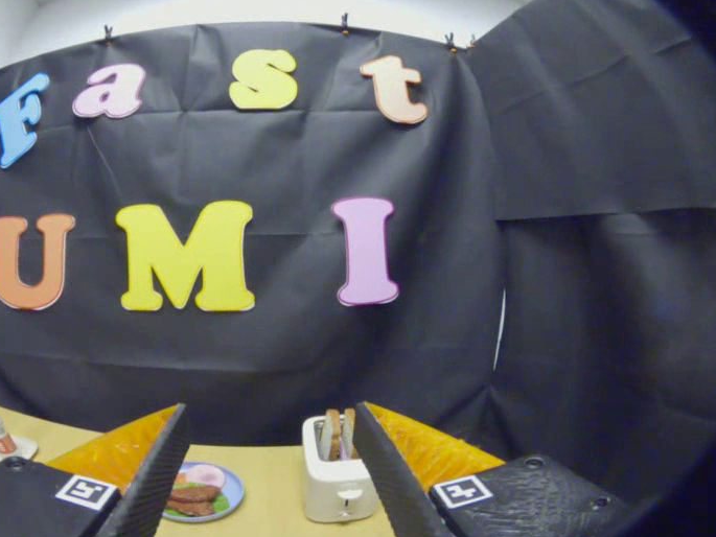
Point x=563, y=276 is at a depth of 69.8 cm.
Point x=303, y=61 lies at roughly 80.5 cm from the camera.
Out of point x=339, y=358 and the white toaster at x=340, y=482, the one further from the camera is point x=339, y=358.
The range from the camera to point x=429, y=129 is 87.8 cm.
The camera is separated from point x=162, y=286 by 69.7 cm.
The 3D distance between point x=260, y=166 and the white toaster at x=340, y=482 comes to 77.7 cm.
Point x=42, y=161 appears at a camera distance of 56.0 cm.
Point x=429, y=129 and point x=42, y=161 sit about 110.6 cm from each other.
